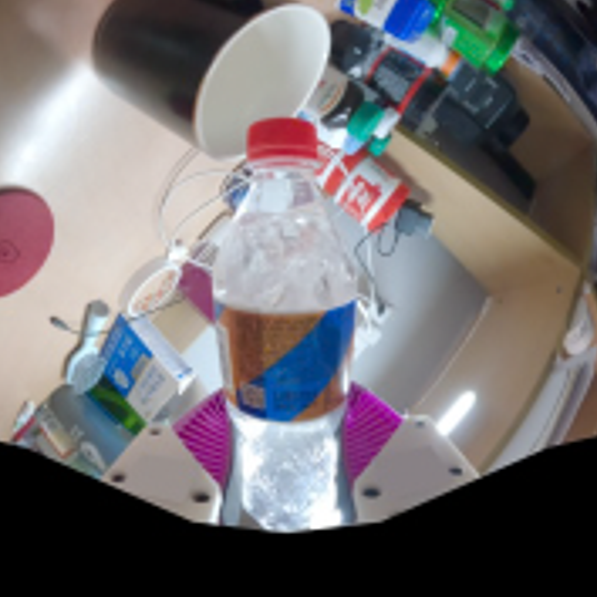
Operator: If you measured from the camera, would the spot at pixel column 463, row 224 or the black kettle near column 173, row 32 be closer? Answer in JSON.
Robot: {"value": "black kettle near column 173, row 32"}
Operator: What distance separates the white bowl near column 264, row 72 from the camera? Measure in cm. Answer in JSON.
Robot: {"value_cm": 12.8}
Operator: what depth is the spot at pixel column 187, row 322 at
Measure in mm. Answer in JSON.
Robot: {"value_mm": 515}
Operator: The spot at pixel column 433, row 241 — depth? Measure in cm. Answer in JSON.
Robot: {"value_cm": 64.9}
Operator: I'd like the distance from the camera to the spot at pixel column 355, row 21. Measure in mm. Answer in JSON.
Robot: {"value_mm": 223}
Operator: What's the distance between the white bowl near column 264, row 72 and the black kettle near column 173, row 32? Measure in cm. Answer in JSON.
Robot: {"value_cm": 6.9}
